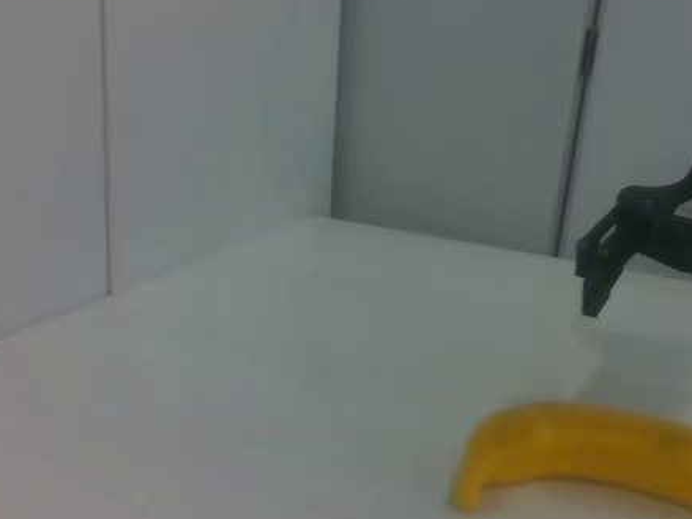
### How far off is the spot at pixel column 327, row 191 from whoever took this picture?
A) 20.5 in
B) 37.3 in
B) 37.3 in

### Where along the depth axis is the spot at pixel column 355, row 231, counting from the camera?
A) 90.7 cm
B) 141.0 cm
A) 90.7 cm

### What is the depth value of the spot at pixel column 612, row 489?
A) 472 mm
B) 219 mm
A) 472 mm

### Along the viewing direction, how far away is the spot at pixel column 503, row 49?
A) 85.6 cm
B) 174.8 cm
A) 85.6 cm

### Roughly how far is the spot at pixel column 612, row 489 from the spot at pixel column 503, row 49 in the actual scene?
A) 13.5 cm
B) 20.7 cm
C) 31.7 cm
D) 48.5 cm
D) 48.5 cm

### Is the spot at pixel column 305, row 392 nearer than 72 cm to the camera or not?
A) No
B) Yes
B) Yes

